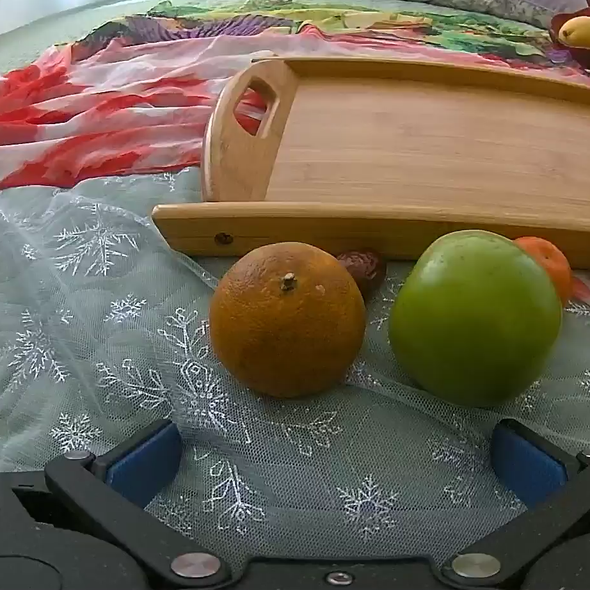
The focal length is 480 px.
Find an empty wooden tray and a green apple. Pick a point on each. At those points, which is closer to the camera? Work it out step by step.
Empty wooden tray: pixel (444, 158), depth ≈ 27.4 cm
Green apple: pixel (476, 318), depth ≈ 13.2 cm
Depths: 13.2 < 27.4
Closer: green apple
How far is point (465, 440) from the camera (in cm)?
14.5
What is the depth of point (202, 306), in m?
0.18
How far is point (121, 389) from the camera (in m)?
0.15
